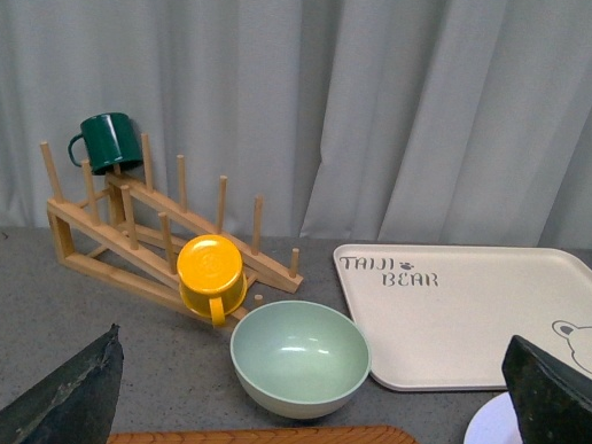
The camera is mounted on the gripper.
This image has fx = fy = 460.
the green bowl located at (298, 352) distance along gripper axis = 30.6 cm
